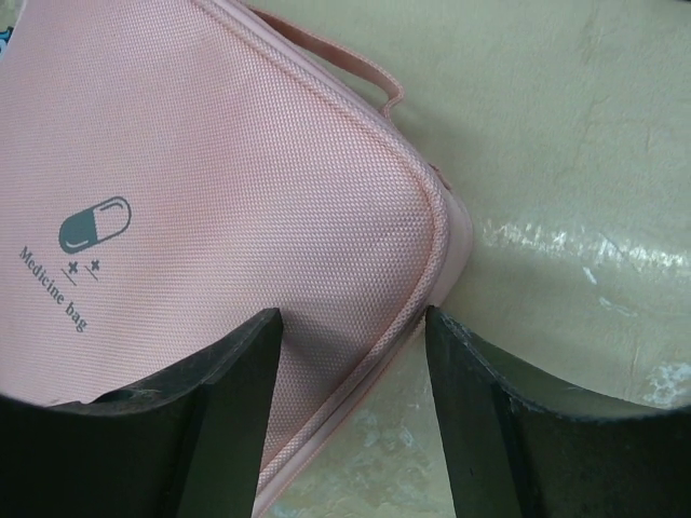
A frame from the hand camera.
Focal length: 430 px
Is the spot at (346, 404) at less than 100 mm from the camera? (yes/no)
no
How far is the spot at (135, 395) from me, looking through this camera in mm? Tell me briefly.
72 mm or so.
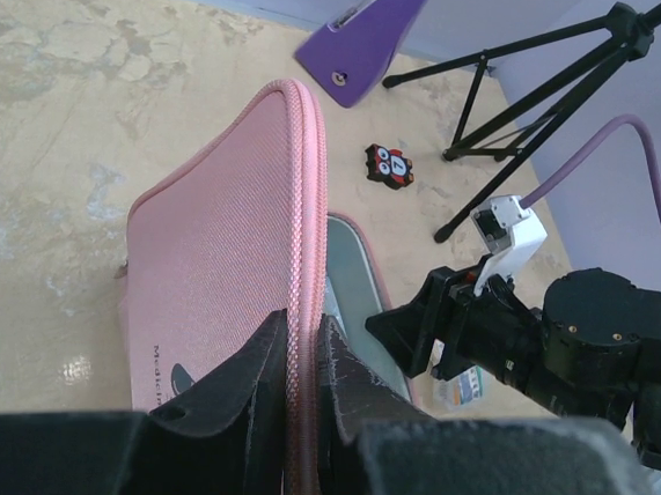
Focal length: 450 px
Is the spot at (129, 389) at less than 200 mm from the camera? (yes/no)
no
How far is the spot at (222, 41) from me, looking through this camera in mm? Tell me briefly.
558 mm or so.
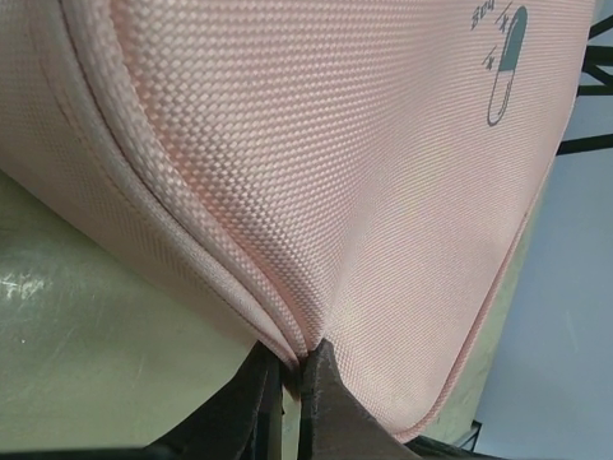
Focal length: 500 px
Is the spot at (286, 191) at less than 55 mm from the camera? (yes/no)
no
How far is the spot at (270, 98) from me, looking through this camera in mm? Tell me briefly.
95 mm or so.
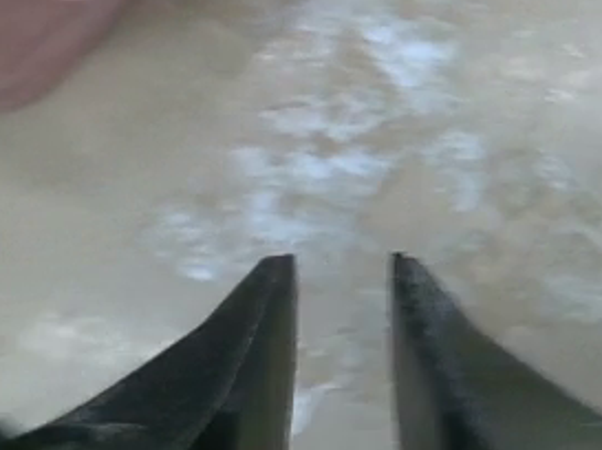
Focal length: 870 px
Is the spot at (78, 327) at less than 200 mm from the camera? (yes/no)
no
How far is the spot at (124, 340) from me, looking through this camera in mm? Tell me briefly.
248 mm or so.
